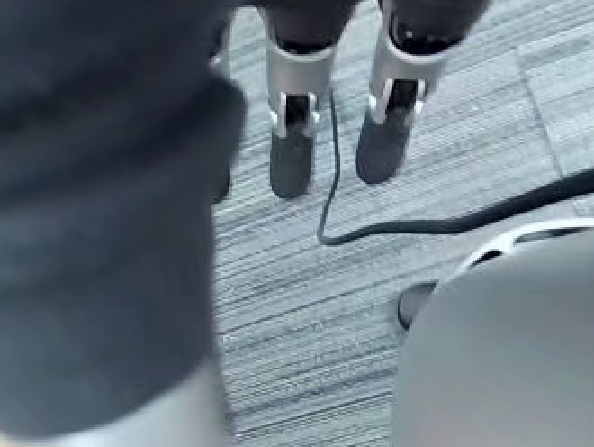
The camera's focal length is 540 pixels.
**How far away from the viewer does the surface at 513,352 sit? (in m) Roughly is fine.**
~0.14 m

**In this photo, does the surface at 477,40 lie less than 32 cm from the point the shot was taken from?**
No

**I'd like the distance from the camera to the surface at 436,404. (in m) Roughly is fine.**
~0.14 m

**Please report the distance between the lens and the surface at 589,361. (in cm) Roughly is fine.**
~12 cm

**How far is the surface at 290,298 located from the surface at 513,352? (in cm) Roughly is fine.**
~51 cm

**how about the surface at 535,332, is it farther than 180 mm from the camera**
No

